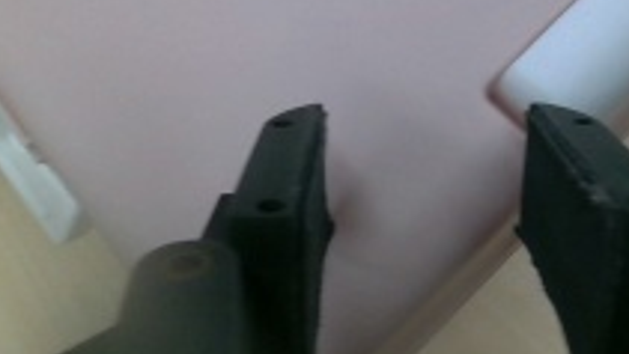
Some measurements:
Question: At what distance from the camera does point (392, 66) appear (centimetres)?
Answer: Around 12.4 cm.

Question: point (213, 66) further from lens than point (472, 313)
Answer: No.

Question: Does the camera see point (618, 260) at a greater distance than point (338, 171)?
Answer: No.

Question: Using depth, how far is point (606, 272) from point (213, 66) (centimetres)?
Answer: I get 9.5 cm.

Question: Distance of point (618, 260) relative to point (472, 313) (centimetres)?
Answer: They're about 19.0 cm apart.

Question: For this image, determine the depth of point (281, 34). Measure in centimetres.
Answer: Approximately 13.8 cm.

